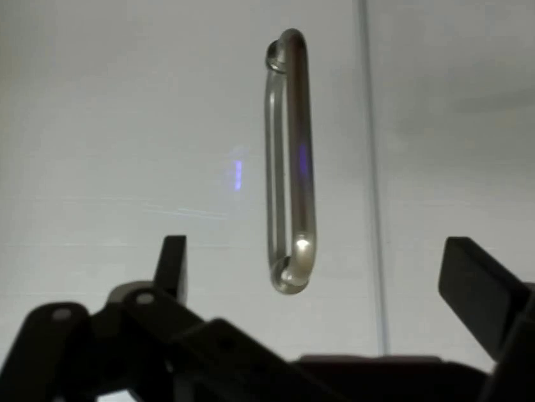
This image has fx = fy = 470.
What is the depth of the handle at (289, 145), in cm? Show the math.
Physical size: about 22.3 cm
Endpoints: (286, 31), (293, 293)
Size in pixels = sqrt((293 - 286)^2 + (293 - 31)^2) = 262 px
Depth = focal length * physical size / size in pixels = 470 * 22.3 / 262 = 40.0 cm
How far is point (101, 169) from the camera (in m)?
1.065
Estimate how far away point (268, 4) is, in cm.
107.0
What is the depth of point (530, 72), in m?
1.085
